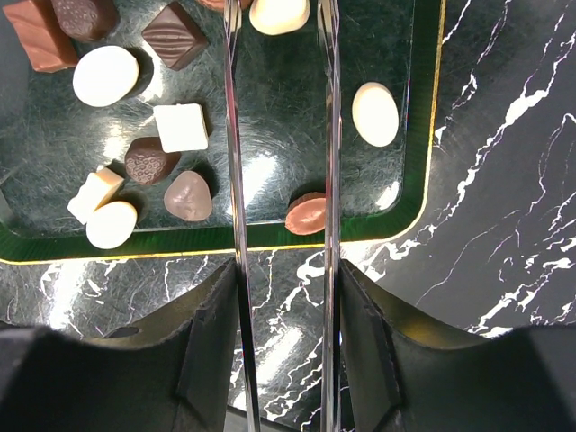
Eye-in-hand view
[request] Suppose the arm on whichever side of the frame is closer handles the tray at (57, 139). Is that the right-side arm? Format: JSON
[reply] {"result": "no"}
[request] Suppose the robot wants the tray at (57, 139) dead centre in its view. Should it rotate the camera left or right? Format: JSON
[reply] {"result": "left"}
